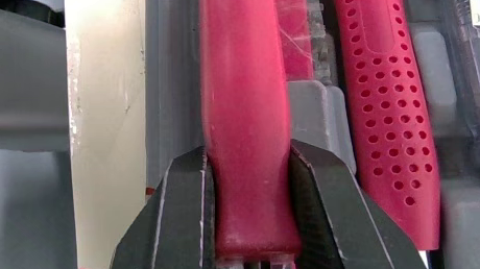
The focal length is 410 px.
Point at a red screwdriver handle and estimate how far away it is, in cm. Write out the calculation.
Pixel: (237, 59)
Edges: (201, 104), (287, 97)
Size in the image = sqrt((287 - 201)^2 + (104 - 97)^2) = 86 px
Real size: about 2.0 cm
Distance from the camera = focal length * real size / size in the image = 410 * 2.0 / 86 = 9.5 cm
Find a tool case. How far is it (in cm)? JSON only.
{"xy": [170, 38], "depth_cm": 13.3}
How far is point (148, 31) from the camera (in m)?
0.13
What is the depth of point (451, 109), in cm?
12.3
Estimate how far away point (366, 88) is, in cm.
12.0
